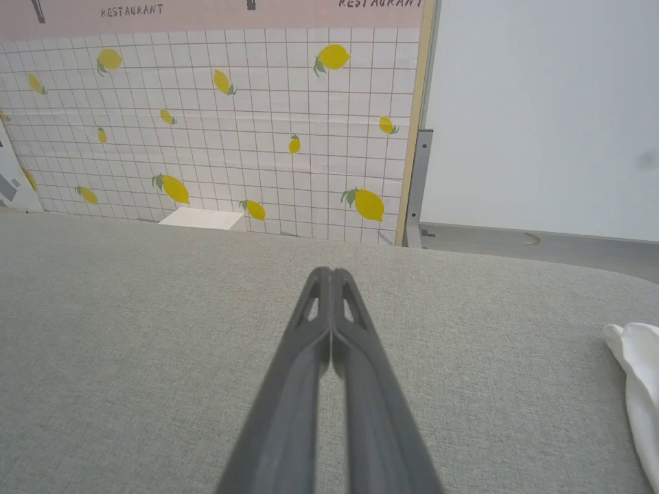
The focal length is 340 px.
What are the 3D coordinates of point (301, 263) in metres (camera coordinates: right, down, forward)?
(-0.032, 0.020, 0.392)

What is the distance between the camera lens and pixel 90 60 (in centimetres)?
86.0

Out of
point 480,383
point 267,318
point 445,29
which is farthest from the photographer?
point 445,29

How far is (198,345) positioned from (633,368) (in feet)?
1.085

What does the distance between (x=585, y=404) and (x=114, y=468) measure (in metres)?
0.321

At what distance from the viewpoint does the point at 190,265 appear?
384 mm

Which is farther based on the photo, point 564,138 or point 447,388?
point 564,138

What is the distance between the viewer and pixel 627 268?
101.3cm

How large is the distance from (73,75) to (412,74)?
2.960 feet

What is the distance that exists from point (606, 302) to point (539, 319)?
0.319 feet

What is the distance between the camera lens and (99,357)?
26.6 cm

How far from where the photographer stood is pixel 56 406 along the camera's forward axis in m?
0.230

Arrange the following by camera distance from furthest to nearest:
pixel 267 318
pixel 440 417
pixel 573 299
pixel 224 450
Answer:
pixel 573 299 > pixel 267 318 > pixel 440 417 > pixel 224 450

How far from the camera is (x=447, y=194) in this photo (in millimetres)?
1057

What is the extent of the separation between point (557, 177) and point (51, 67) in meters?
1.452

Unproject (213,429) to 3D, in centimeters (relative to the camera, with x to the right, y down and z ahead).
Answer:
(-7.6, 12.1, 22.0)

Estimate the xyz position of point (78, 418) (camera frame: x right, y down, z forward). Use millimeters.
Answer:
(-172, 118, 224)

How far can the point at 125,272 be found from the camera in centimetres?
36.9

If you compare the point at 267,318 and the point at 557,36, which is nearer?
the point at 267,318

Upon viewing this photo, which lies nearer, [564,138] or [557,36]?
[557,36]

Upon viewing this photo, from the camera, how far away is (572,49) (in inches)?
32.07

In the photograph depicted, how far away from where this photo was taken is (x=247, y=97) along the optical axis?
842 millimetres

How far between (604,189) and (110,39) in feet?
4.554
